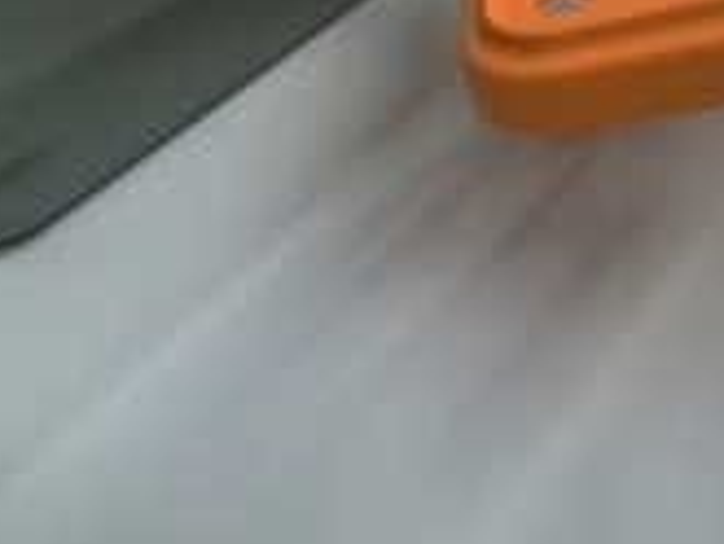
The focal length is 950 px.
### Does the spot at 247,471 appear closer to the camera than the spot at 467,313 in this picture? (yes/no)
yes

### The spot at 669,489 vs the spot at 125,261: is the first one farther from the camera? (yes/no)
no

### Along the viewing direction, how far away is the spot at 502,392?
approximately 7.0 inches

### The spot at 68,440: more than 10 inches from the lens or not? (yes/no)
no

